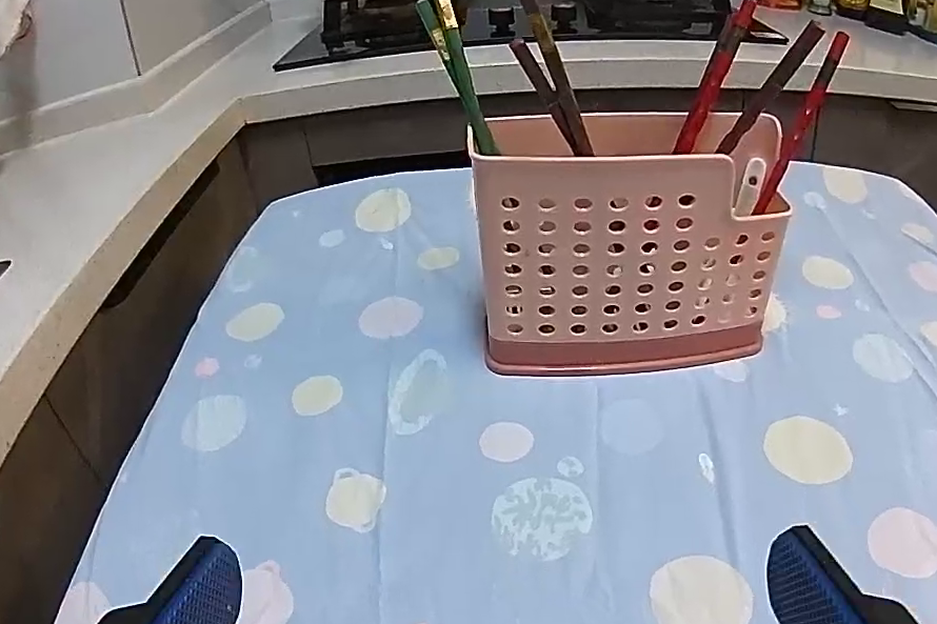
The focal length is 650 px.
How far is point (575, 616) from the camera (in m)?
0.28
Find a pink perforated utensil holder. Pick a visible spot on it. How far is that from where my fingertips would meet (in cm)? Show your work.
Where the fingertips would meet: at (497, 513), depth ~ 13.1 cm
Pink perforated utensil holder: at (616, 258), depth ~ 35.1 cm
Forward = object depth - fingertip depth = 35.1 - 13.1 = 22.0 cm
Right of the fingertips ~ 6.5 cm
Down from the fingertips ~ -8.3 cm
Straight-line distance = sqrt(forward**2 + right**2 + down**2) = sqrt(22.0**2 + 6.5**2 + (-8.3)**2) = 24.4 cm
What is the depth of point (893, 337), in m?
0.41
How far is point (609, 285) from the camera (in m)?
0.36
